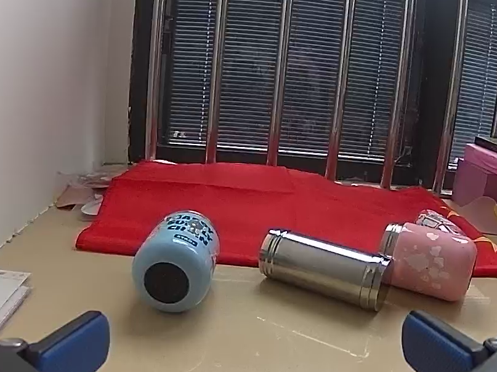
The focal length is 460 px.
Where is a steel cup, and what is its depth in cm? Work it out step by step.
Location: (324, 269)
Edges: (259, 253), (384, 285)
Apparent size = sqrt((384 - 259)**2 + (285 - 253)**2) = 129 px
Real size ~ 15.2 cm
Distance from the camera = focal length * real size / apparent size = 460 * 15.2 / 129 = 54.2 cm
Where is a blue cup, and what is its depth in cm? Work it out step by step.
Location: (175, 262)
Edges: (144, 240), (212, 283)
Apparent size = sqrt((212 - 144)**2 + (283 - 240)**2) = 80 px
Real size ~ 8.1 cm
Distance from the camera = focal length * real size / apparent size = 460 * 8.1 / 80 = 46.6 cm
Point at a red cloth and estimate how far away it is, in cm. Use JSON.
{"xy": [259, 196], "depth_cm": 76.0}
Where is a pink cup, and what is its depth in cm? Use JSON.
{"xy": [429, 259], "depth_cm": 51.9}
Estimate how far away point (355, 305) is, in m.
0.522
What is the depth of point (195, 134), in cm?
108.5
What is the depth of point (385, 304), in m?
0.528
